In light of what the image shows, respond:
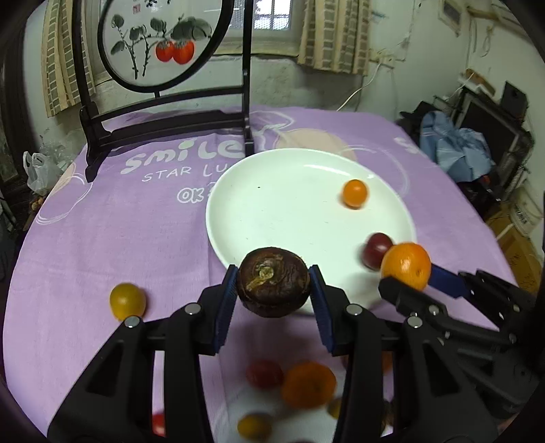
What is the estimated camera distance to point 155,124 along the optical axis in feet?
1.122

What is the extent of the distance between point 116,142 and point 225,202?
12.50 inches

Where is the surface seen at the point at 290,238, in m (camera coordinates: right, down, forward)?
(0.020, 0.025, 0.240)

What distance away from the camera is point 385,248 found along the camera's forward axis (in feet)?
0.617

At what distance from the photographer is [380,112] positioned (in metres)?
1.021

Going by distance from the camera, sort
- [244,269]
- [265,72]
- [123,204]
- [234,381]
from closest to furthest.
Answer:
[244,269] → [234,381] → [123,204] → [265,72]

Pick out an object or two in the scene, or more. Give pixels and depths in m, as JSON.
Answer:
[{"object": "purple cloth", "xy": [112, 238], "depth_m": 0.216}, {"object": "dark brown fruit", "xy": [273, 281], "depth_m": 0.101}, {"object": "white plate", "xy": [258, 211], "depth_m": 0.264}]

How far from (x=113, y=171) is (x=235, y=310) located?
0.347 m

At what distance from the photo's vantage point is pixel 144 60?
0.796ft

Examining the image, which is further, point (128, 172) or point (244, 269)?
point (128, 172)

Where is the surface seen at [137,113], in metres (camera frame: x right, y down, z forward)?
(-0.394, -0.300, 0.462)

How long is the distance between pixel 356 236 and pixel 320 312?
179 millimetres

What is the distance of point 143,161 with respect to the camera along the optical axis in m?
0.327

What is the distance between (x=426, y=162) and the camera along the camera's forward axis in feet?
1.260

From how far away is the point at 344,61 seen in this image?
0.669 metres

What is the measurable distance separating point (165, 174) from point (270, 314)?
0.285m

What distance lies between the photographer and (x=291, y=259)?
11.1 cm
